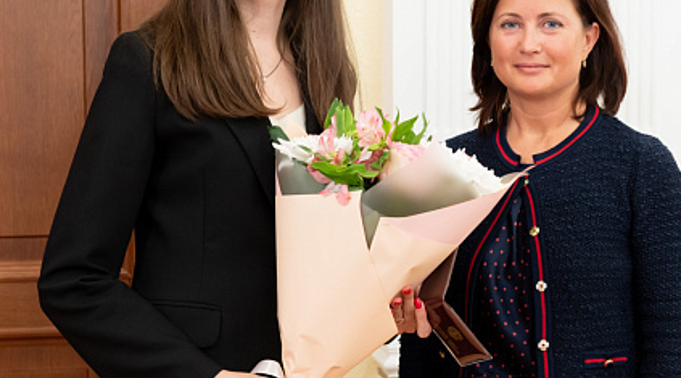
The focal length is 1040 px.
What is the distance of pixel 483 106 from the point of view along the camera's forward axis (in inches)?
70.7

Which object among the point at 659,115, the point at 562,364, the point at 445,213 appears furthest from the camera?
the point at 659,115

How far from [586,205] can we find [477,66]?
333 millimetres

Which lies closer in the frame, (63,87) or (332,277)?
(332,277)

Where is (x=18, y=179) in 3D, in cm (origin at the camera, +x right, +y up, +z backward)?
(-70, 2, -237)

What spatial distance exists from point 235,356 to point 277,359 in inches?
2.6

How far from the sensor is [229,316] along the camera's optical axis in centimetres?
153

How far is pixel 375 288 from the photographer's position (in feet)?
4.52

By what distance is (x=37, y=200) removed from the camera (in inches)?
93.5

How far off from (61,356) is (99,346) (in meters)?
0.98

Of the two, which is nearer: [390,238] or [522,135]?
[390,238]

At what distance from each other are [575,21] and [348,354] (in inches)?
24.8

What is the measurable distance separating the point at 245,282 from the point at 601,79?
0.67 m

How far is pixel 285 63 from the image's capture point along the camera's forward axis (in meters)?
1.67

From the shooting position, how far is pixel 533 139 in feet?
5.51

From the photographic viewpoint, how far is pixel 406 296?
5.11 ft

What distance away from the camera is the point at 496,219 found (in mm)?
1616

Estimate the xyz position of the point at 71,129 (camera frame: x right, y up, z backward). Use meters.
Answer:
(-0.59, 0.13, -2.37)

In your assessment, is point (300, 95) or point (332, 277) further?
point (300, 95)

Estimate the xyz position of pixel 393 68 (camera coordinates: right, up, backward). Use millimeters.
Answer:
(116, 263, -2266)

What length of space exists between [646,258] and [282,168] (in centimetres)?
59

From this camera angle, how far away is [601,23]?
1.64 metres

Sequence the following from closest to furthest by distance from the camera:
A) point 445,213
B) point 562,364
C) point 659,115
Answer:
1. point 445,213
2. point 562,364
3. point 659,115
